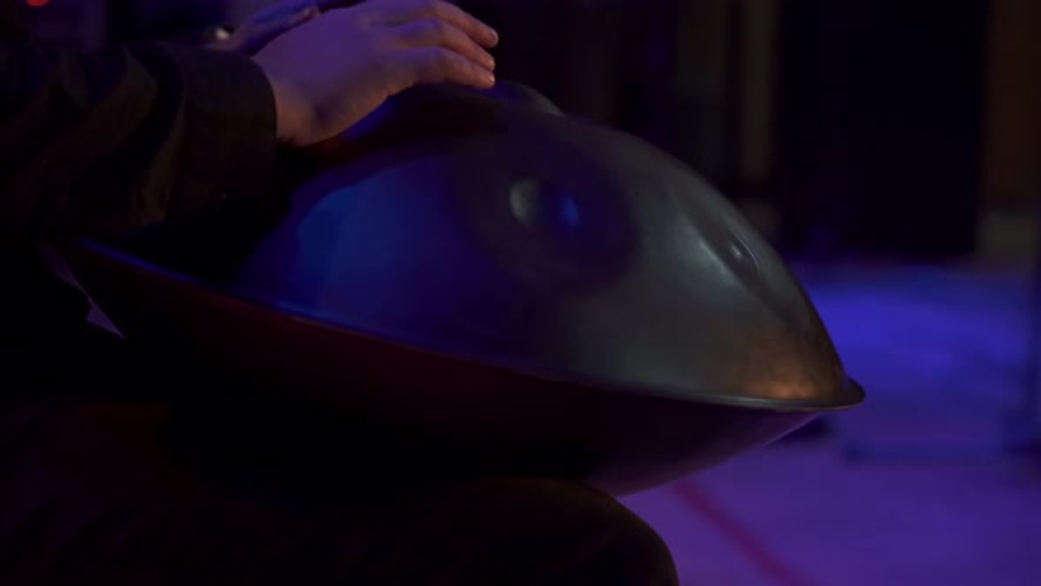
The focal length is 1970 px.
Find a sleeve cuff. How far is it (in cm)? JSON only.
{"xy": [228, 122], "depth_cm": 130.5}
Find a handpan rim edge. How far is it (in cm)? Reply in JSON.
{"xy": [489, 364], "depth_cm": 121.8}
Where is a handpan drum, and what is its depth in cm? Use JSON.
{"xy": [496, 304], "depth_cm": 123.8}
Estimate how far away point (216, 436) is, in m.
1.38
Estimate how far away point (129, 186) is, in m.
1.28
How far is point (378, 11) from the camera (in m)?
1.41
